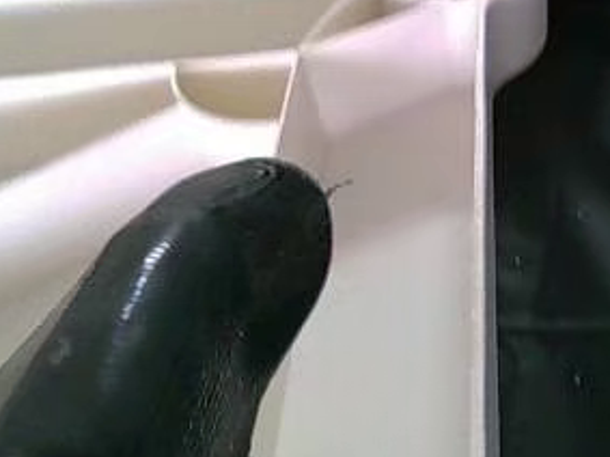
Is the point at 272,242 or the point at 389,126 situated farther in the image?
the point at 389,126

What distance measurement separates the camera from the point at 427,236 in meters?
0.251

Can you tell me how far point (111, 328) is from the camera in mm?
68

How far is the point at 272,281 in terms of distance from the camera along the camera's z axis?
8.6cm

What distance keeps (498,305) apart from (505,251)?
20mm

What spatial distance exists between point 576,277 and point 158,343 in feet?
0.665

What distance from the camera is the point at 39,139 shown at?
299 millimetres

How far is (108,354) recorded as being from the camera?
6.6 centimetres

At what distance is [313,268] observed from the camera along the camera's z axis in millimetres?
96

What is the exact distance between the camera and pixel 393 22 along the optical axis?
0.269m

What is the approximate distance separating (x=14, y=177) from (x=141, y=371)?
0.846ft

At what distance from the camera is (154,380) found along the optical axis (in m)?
0.066

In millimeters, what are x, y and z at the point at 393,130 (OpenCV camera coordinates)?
(29, -32, 284)

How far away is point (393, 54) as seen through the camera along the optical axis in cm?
27.4

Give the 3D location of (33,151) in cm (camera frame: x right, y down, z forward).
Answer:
(-8.8, -2.6, 30.3)

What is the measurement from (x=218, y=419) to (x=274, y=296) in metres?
0.017

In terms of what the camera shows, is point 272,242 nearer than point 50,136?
Yes

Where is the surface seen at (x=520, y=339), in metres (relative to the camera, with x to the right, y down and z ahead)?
(0.061, 0.032, 0.240)

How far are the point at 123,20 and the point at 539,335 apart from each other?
188 mm

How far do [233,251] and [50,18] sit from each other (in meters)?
0.273
